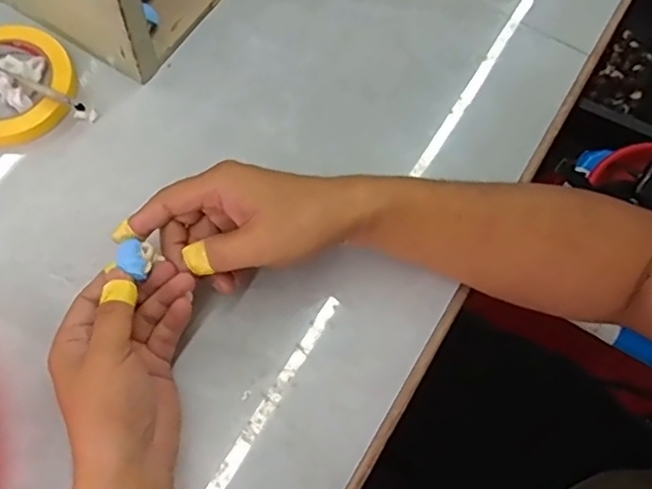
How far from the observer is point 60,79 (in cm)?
49.3

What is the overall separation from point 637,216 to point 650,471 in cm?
20.7

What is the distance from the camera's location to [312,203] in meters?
0.39

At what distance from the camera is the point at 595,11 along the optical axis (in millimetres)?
578

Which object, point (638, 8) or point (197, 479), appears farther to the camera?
point (638, 8)

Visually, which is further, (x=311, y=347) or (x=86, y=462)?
(x=311, y=347)

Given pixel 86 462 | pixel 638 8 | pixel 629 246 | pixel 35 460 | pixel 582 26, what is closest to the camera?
pixel 86 462

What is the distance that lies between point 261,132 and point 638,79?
795 millimetres

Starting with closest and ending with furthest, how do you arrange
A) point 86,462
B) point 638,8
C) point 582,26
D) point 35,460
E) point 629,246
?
1. point 86,462
2. point 35,460
3. point 629,246
4. point 582,26
5. point 638,8

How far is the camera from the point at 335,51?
0.54 meters

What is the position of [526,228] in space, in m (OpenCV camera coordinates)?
(0.138, -0.011, 0.432)

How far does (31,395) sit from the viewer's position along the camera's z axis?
414 millimetres

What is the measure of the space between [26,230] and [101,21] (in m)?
0.17

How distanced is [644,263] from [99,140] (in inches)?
16.53

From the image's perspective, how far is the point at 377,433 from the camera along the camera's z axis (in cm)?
43.4

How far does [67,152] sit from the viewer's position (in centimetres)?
47.7

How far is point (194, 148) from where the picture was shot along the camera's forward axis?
0.49 meters

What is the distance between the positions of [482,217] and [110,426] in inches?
10.84

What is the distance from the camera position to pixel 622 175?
0.82 meters

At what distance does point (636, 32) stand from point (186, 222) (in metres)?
0.97

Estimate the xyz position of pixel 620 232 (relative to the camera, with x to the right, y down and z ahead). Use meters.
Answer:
(0.207, -0.008, 0.446)

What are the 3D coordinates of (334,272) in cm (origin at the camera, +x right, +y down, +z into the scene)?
(0.6, 2.1, 46.6)

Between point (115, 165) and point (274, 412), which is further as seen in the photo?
point (115, 165)
